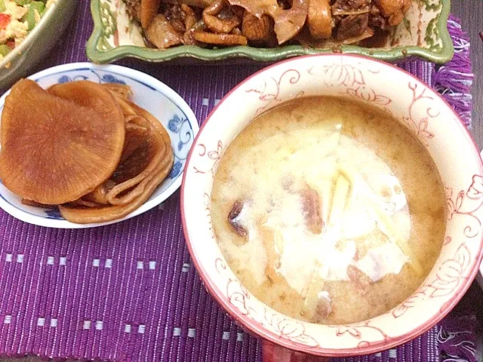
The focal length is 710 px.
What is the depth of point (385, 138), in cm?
31.6
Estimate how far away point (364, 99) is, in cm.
31.0
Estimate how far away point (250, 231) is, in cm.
30.8
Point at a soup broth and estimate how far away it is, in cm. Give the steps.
Pixel: (329, 210)
Opposite edges: (220, 160), (433, 259)
Size in the image = sqrt((433 - 220)**2 + (259 - 160)**2) = 235 px
Physical size ~ 10.2 cm
Depth = focal length * physical size / size in the image = 710 * 10.2 / 235 = 30.8 cm
